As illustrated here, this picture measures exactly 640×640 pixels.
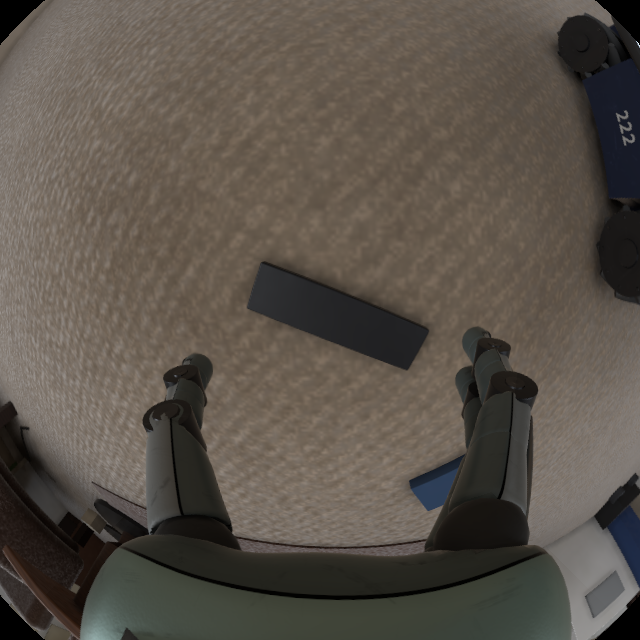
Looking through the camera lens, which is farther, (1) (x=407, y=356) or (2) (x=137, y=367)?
(2) (x=137, y=367)

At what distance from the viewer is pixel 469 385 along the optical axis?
10.3cm

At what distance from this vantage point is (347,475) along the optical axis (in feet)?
1.07

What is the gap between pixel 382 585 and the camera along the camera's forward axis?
1.8cm

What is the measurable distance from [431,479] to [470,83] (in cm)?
52.4

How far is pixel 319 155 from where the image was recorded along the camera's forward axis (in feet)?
0.68

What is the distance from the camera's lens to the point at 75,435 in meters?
0.40

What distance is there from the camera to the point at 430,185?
0.21m

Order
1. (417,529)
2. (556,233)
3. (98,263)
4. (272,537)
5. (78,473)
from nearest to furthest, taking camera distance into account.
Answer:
(556,233), (98,263), (417,529), (272,537), (78,473)

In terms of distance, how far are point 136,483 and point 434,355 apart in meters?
0.70

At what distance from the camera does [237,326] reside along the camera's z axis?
0.27 m

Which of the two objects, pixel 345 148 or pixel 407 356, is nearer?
pixel 345 148

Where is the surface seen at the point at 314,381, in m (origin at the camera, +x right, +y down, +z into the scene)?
(-0.006, 0.069, 0.279)

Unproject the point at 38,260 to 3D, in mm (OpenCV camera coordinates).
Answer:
(-537, -113, 258)

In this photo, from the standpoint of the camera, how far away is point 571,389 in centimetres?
26.4

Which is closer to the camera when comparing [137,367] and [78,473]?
[137,367]

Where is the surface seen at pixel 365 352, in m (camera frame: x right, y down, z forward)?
(0.046, 0.033, 0.251)

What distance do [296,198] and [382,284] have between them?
0.385 ft

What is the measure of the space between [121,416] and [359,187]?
1.674 ft

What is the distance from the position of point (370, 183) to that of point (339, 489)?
1.368 ft

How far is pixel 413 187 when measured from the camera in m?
0.21

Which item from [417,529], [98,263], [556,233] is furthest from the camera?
[417,529]

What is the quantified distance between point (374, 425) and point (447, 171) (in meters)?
0.30
